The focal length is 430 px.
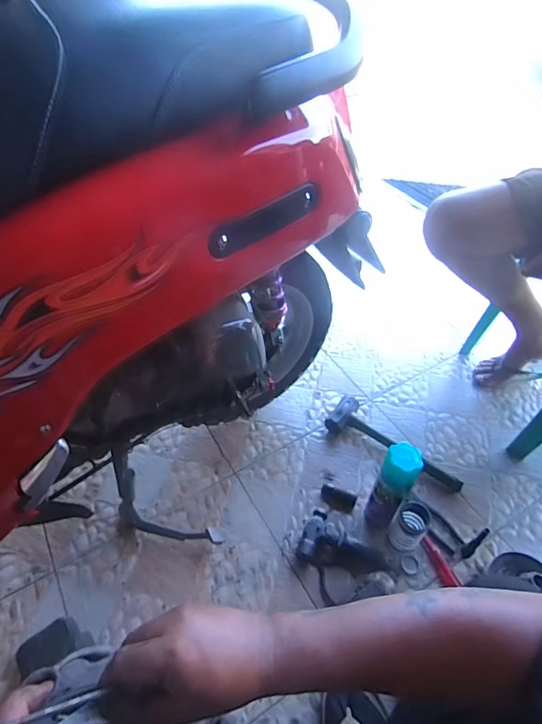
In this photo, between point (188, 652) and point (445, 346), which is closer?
point (188, 652)

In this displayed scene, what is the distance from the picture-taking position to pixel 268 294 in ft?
2.449

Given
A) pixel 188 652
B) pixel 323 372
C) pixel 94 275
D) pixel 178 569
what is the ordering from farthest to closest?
pixel 323 372, pixel 178 569, pixel 94 275, pixel 188 652

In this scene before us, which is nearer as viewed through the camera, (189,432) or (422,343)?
(189,432)

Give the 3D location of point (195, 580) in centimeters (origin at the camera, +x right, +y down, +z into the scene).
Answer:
(-14.5, 42.0, 83.7)

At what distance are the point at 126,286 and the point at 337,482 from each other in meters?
0.703

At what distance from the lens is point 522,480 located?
3.279 feet

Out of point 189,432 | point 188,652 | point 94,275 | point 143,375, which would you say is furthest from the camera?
point 189,432

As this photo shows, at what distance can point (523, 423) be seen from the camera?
3.644 ft

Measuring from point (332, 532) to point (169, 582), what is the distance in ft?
1.100

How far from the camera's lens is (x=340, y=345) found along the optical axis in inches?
50.99

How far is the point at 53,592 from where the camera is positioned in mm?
826

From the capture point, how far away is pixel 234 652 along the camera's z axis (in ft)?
1.083

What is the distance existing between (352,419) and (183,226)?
0.752 metres

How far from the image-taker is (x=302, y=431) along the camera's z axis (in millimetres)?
1081

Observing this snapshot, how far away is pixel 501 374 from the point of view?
3.914 feet

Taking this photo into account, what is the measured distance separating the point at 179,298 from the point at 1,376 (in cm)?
20.2

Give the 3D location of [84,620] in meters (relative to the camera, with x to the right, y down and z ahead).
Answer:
(-0.337, 0.467, 0.786)

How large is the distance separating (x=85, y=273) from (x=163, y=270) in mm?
80

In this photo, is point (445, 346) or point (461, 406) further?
point (445, 346)

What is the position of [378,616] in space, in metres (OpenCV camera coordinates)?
(0.087, 0.207, 0.355)

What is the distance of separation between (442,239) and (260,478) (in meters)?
0.697

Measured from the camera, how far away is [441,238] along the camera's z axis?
101.6 centimetres
